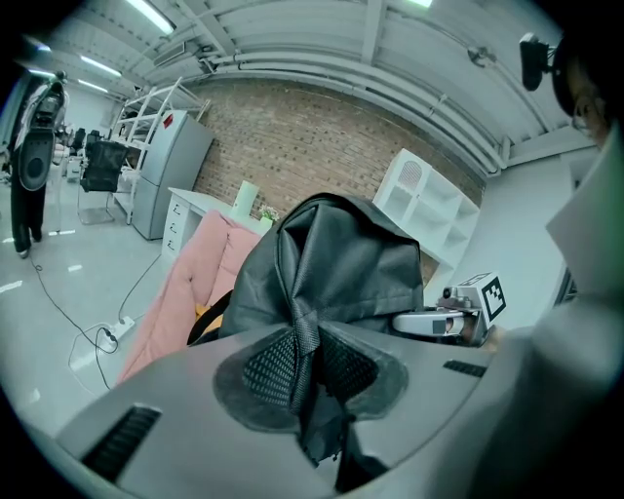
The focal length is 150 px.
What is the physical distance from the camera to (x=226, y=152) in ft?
4.897

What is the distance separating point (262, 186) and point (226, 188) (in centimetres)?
49.8

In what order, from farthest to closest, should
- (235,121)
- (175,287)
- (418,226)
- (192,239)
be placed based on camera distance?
(235,121)
(418,226)
(192,239)
(175,287)

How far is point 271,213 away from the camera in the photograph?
140.9 centimetres

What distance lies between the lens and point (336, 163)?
4.446 ft

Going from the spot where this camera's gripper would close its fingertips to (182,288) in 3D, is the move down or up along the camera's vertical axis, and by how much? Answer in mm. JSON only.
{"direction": "down", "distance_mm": 77}

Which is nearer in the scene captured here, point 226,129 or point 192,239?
point 192,239

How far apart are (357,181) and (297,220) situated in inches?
57.99

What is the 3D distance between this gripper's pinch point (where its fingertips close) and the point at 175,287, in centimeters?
52.0

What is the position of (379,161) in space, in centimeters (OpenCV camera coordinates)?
(70.4, -90.5, 129.0)

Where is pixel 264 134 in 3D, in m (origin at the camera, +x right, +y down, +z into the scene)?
(-0.527, -1.320, 1.398)

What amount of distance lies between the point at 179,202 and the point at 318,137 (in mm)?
1501

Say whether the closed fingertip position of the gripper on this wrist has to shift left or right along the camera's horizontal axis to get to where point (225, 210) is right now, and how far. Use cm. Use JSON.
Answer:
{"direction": "left", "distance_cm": 83.3}

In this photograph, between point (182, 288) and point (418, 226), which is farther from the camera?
point (418, 226)

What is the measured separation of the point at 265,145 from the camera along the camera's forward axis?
1418mm

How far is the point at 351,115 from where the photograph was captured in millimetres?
1237

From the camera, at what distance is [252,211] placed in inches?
61.37

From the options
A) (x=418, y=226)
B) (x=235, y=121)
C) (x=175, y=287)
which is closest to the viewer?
(x=175, y=287)

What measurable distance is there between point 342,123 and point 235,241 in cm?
162.0

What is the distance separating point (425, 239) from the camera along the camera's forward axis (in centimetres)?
121.3

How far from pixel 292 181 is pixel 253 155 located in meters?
0.585

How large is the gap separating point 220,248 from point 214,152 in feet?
5.948

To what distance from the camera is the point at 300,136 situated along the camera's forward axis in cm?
135.4

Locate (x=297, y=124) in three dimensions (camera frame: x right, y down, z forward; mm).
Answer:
(-141, -1386, 1330)

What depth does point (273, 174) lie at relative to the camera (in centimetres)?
146.3

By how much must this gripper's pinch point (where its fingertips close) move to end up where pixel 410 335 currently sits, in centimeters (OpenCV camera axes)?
(12.2, 5.8, 4.4)

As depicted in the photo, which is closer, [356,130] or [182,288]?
[182,288]
